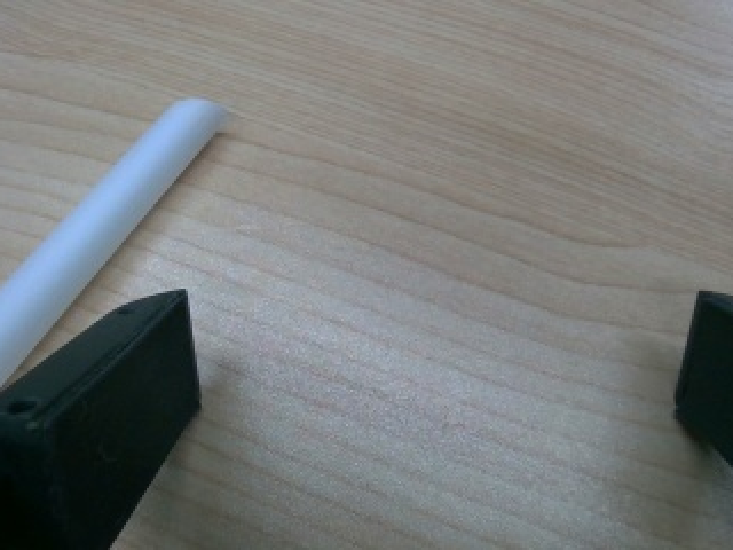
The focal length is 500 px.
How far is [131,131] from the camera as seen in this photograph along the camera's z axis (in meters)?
0.131

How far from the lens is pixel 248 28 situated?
0.481 ft

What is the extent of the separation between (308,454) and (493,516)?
35 mm

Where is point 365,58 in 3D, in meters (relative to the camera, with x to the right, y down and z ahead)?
(0.000, -0.060, 0.139)

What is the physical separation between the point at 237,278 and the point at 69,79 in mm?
83

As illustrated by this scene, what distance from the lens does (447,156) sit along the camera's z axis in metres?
0.122

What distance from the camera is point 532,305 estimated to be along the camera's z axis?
104 millimetres

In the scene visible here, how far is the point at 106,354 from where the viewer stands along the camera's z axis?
67mm

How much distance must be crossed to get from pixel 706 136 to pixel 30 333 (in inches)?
6.36

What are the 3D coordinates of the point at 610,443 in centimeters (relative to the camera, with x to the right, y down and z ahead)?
(4.6, 3.2, 9.1)

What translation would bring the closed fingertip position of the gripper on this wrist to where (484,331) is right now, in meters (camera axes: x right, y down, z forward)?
(0.010, 0.003, -0.010)

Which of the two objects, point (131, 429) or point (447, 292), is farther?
point (447, 292)

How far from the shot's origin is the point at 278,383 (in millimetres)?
100

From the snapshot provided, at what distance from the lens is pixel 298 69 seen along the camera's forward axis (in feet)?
0.453

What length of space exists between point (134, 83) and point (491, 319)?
0.378 ft

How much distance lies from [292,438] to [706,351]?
0.073 meters

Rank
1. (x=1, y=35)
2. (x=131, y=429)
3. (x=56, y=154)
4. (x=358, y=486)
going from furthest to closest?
(x=1, y=35) > (x=56, y=154) > (x=358, y=486) > (x=131, y=429)

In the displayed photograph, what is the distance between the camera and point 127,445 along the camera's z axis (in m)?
0.069

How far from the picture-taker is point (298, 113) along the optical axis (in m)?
0.131

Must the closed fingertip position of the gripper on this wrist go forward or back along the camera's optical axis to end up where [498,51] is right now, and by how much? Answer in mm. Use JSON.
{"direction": "forward", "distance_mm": 25}

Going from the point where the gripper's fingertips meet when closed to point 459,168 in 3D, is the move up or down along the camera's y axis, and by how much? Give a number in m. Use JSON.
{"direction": "up", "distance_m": 0.035}

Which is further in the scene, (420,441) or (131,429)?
(420,441)

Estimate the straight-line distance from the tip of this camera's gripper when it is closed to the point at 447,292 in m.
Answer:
0.008

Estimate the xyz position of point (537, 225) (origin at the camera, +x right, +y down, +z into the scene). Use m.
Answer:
(0.039, -0.011, 0.112)

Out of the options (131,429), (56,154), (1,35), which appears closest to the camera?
(131,429)

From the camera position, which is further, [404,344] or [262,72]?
[262,72]

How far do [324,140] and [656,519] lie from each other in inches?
4.22
